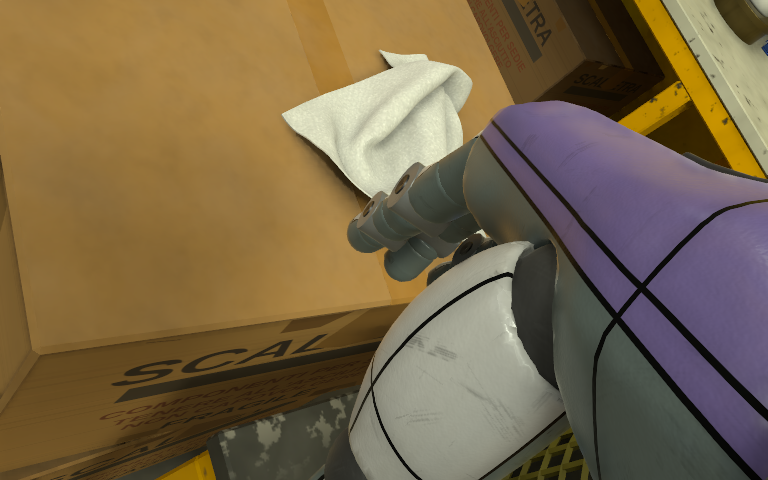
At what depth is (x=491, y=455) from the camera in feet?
0.31

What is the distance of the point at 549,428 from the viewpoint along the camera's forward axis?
9.1 cm

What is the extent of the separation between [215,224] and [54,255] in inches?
3.73

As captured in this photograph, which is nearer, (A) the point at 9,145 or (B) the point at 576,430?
(B) the point at 576,430

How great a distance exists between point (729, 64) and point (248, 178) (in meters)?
0.96

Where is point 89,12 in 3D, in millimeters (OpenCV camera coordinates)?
(-188, -146, 413)

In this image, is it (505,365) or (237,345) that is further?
(237,345)

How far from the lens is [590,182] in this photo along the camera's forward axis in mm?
91

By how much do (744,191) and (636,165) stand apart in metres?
0.02

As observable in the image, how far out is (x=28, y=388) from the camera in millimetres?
349

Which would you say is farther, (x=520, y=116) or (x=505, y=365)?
(x=520, y=116)

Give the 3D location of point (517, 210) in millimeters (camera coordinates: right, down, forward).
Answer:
(22, -5, 105)

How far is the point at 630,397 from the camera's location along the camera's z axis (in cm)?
6.6

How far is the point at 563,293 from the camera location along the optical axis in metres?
0.08

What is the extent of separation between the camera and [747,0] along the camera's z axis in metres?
1.19

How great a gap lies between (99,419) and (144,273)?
19.3cm

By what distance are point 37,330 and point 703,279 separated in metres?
0.32

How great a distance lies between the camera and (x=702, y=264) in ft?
0.22

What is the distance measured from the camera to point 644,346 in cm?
6.6

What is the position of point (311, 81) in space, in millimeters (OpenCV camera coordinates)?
(-58, -126, 512)

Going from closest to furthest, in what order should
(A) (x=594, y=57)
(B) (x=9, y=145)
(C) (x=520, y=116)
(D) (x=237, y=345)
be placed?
(C) (x=520, y=116) → (B) (x=9, y=145) → (D) (x=237, y=345) → (A) (x=594, y=57)

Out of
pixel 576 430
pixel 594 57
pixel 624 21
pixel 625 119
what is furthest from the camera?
pixel 624 21

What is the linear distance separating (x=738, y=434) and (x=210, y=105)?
1.391 feet
